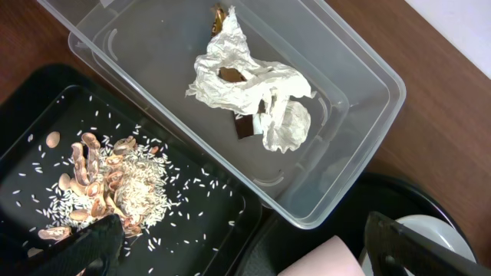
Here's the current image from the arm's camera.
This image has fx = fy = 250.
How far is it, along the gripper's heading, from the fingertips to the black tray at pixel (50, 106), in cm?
18.9 centimeters
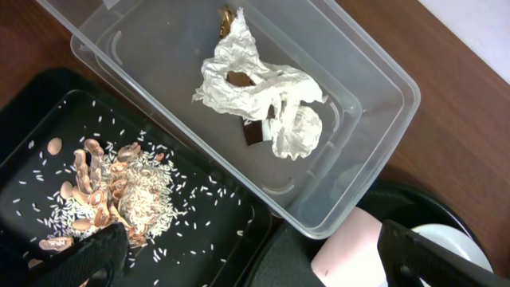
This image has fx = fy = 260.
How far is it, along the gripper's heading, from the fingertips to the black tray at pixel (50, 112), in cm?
18.8 centimeters
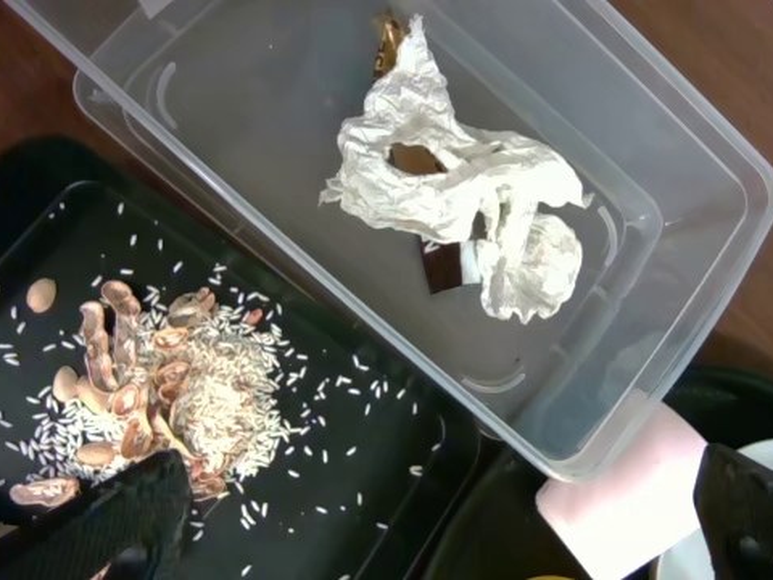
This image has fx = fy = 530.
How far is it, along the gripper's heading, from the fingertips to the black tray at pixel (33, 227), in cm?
18.8 centimeters
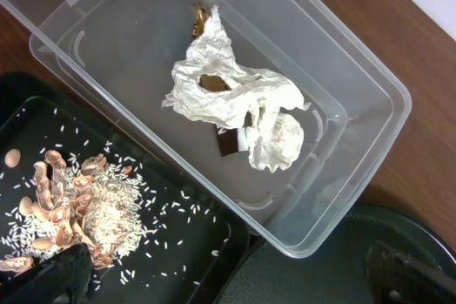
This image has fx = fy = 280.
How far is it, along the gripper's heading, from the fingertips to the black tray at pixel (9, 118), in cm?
19.1 centimeters
